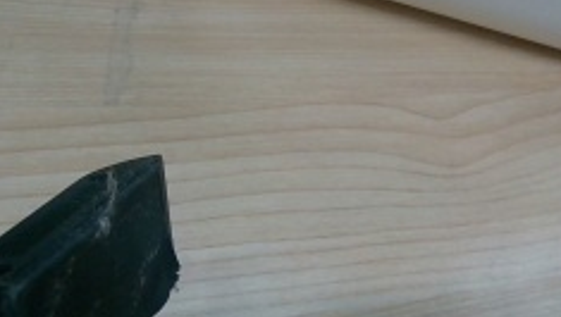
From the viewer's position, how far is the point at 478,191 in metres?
0.168

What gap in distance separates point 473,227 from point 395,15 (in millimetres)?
125

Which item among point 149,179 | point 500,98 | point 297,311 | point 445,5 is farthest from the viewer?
point 445,5

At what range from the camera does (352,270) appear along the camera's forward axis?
14.8cm

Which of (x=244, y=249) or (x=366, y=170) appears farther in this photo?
(x=366, y=170)

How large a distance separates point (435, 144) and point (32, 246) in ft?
0.479

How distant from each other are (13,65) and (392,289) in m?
0.163

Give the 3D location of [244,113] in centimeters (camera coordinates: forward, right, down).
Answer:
(19.5, -1.2, -1.7)

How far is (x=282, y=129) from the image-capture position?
18.9 cm

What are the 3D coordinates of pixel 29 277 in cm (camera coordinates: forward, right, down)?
(6.2, -2.7, 1.3)

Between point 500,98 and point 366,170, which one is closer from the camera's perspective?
point 366,170

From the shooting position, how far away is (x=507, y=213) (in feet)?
0.531

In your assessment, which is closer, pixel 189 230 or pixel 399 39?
pixel 189 230

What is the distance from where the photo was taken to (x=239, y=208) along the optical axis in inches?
6.46

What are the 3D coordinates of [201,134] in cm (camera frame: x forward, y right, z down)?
(18.7, -2.6, -0.8)

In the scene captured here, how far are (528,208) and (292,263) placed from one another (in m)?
0.081

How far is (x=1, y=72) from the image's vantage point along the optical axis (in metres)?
0.209

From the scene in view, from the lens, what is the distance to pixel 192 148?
0.596 feet

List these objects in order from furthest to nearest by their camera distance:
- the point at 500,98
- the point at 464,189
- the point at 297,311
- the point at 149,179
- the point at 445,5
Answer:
1. the point at 445,5
2. the point at 500,98
3. the point at 464,189
4. the point at 297,311
5. the point at 149,179

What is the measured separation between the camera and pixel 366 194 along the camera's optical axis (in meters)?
0.168

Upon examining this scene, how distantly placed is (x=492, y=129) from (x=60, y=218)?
16.1 centimetres

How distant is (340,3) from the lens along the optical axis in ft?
0.820

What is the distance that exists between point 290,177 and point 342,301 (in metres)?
0.048
